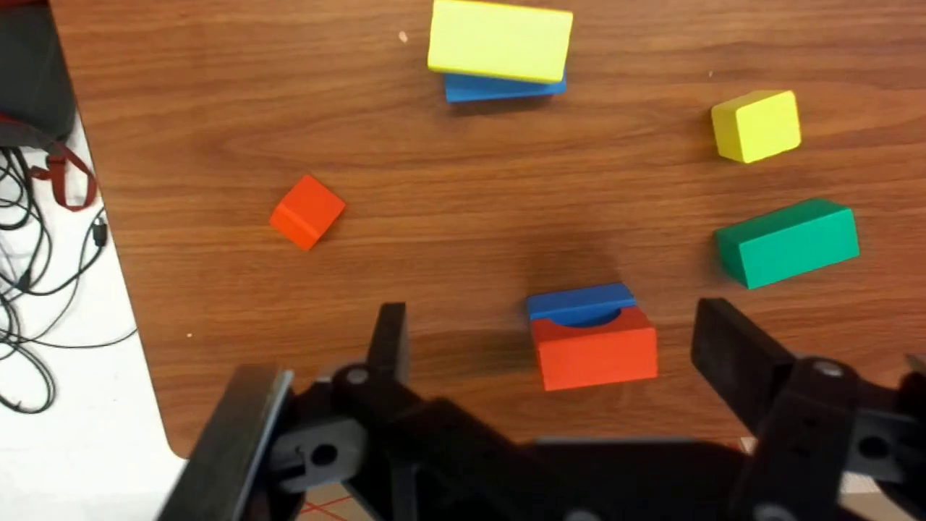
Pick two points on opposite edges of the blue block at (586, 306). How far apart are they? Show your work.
Real span ≈ 6.0 cm
Edges: (528, 315), (634, 300)
Apparent span = sqrt((634 - 528)^2 + (315 - 300)^2) = 107 px
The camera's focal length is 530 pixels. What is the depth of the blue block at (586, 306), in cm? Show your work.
Depth = focal length * real span / apparent span = 530 * 6.0 / 107 = 29.7 cm
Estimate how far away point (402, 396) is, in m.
0.10
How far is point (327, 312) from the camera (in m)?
0.34
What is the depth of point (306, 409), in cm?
11.1
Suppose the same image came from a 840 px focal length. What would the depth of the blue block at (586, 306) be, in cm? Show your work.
Depth = focal length * real span / apparent span = 840 * 6.0 / 107 = 47.1 cm
